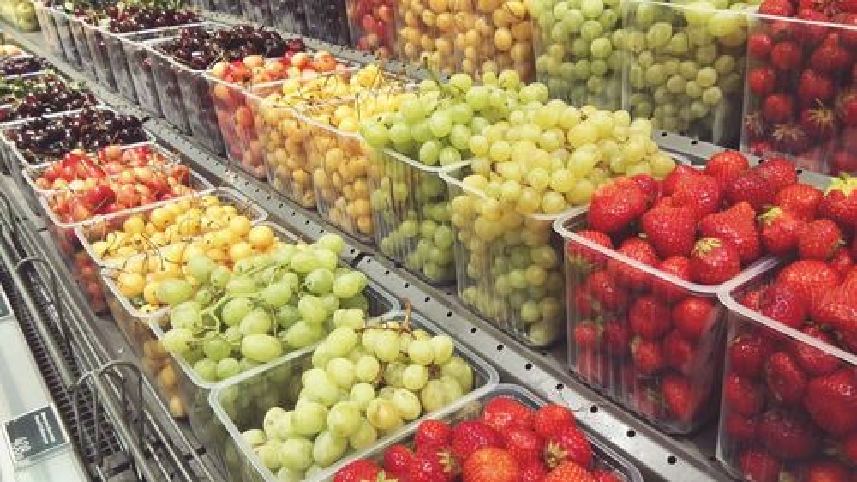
The plastic container of grapes near (206, 388) vs the punnet of strawberries near (665, 278): is the first one nearer the camera?
Nope
Work out how far the punnet of green grapes near (359, 393) is from the punnet of strawberries near (665, 278). In cm, please.
19.9 centimeters
If I'm looking through this camera, how far away is the punnet of green grapes near (359, 393) in cm?
73.5 centimeters
Tell me whether the point at (513, 349) is closer to the camera than the point at (712, 278).
Nope
Depth estimate for the point at (439, 139), please. In cm, please.
86.3 centimeters
Length of the straight line joining the point at (513, 349) and the plastic container of grapes near (206, 388) in cm?
20.3 centimeters
Find the depth of the point at (744, 412). In cm, please.
64.4 centimeters
